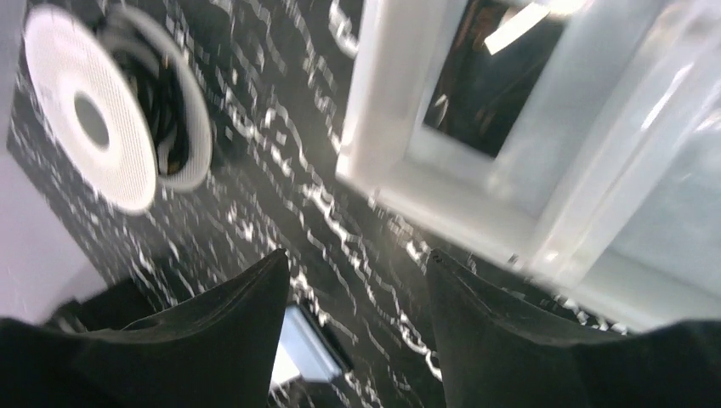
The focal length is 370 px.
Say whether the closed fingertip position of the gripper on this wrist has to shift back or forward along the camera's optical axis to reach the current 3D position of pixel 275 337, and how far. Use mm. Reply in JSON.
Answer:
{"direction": "back", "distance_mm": 26}

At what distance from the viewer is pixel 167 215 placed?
50.4 centimetres

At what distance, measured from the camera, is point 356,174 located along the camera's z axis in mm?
207

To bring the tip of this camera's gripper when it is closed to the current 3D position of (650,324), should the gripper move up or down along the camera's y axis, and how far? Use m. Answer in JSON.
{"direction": "down", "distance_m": 0.042}

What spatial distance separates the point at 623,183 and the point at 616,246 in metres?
0.105

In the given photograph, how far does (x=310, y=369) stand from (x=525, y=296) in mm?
289

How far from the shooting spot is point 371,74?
0.172 meters

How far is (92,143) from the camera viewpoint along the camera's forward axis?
383mm

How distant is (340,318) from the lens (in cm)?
39.8

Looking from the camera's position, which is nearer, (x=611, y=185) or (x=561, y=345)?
(x=561, y=345)

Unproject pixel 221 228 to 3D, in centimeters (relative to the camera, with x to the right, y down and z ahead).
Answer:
(-16.9, 2.5, 44.6)

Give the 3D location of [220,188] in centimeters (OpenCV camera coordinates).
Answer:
(-15.7, -2.2, 41.0)

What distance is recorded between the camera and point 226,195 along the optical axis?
1.346 feet

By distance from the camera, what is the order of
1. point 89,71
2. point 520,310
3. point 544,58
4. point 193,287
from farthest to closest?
1. point 193,287
2. point 89,71
3. point 544,58
4. point 520,310

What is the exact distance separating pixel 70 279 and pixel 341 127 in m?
0.800

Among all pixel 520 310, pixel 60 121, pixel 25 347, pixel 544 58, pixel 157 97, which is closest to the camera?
pixel 25 347

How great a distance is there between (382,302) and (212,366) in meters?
0.291

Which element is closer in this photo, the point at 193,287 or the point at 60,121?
the point at 60,121

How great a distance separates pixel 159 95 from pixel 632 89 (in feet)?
1.248

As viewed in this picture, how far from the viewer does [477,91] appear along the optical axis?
222mm

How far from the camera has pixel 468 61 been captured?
0.712ft

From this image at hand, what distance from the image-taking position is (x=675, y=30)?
114 millimetres

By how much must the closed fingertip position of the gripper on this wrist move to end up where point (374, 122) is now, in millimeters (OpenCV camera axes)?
(9, -65, 48)

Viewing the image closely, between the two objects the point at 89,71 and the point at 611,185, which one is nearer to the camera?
the point at 611,185

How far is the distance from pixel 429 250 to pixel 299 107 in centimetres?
15.7

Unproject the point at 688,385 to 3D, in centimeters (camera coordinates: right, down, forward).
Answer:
(3.0, 1.6, 3.4)

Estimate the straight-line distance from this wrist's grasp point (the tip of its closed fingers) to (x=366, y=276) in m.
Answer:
0.205
